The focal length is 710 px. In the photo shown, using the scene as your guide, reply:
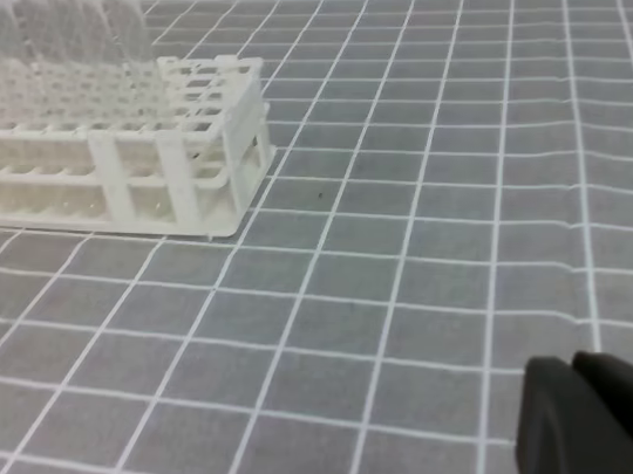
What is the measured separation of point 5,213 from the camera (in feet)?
1.45

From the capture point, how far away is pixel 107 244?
0.42m

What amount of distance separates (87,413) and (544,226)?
25.5 cm

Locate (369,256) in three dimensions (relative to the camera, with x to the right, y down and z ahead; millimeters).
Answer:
(29, 11, 386)

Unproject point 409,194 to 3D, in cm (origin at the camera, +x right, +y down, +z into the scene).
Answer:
(5.6, -2.5, 43.2)

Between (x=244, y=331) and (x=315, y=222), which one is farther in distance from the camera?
(x=315, y=222)

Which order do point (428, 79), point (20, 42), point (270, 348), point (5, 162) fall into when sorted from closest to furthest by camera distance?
point (270, 348) < point (20, 42) < point (5, 162) < point (428, 79)

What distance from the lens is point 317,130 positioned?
512mm

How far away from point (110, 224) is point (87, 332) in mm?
88

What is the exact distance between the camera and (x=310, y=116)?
53.2 cm

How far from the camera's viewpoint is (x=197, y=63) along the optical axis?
18.12 inches

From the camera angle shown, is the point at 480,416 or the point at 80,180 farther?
the point at 80,180

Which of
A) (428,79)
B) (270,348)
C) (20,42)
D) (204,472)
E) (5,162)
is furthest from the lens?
(428,79)

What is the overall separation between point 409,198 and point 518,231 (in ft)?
0.22

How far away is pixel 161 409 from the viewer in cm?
30.9

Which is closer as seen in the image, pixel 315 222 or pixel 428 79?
pixel 315 222

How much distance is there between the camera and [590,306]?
34.0 cm

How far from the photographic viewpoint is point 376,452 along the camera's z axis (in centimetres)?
28.0

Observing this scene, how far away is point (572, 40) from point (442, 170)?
233 millimetres

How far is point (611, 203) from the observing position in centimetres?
40.8

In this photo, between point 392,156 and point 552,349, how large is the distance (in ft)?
0.63

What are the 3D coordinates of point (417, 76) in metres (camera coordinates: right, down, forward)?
(0.080, -0.127, 0.571)

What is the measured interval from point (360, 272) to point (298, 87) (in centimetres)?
24.7
